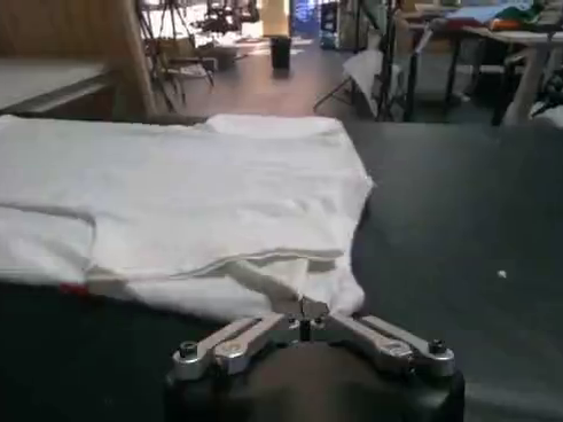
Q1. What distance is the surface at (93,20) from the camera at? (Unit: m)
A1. The depth is 1.245 meters.

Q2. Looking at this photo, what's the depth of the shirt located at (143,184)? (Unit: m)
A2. 0.395 meters.

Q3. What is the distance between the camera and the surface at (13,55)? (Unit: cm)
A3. Its depth is about 139.5 centimeters.

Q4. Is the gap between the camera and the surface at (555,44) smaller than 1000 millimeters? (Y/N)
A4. N

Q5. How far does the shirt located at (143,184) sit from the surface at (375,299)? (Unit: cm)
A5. roughly 26.9 centimeters

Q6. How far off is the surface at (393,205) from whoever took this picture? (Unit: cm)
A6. Looks like 35.1 centimeters.

